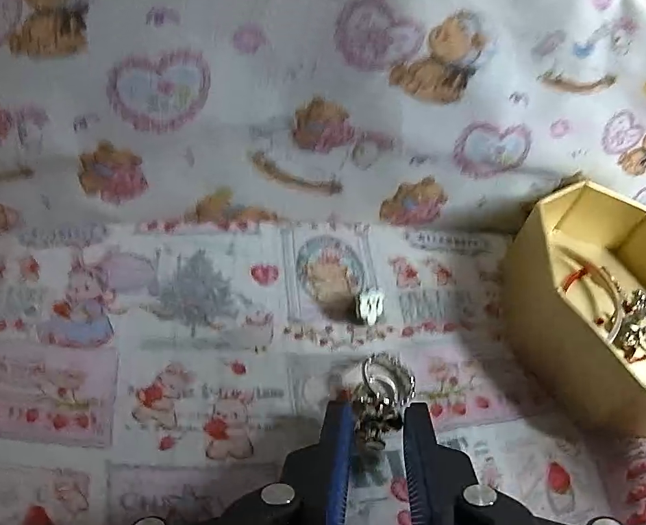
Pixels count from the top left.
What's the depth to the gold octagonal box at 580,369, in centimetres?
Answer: ~13.3 centimetres
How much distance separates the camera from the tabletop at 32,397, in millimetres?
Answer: ~113 millimetres
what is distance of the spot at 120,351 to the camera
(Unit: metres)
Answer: ~0.132 metres
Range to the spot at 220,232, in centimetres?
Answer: ~17.4 centimetres
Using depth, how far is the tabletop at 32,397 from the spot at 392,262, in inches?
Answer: ~6.0 inches
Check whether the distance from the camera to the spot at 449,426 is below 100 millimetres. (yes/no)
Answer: no
